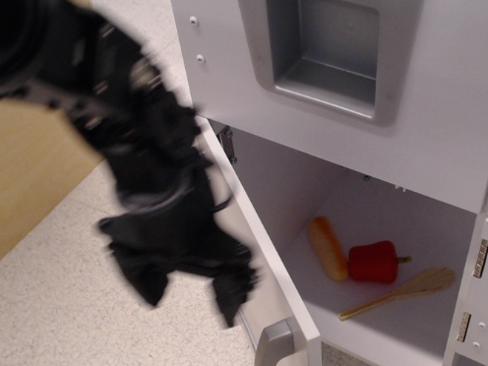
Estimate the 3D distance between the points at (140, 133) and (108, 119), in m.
0.028
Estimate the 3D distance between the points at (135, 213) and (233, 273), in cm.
6.9
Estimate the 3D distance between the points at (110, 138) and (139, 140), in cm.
1.6
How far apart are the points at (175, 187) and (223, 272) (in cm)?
6.3
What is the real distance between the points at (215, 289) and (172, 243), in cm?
4.0
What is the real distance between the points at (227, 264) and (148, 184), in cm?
7.1
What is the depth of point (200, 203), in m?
0.354
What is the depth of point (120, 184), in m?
0.314
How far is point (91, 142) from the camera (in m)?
0.300
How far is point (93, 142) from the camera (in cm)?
30.3
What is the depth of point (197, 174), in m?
0.345
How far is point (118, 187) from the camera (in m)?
0.317
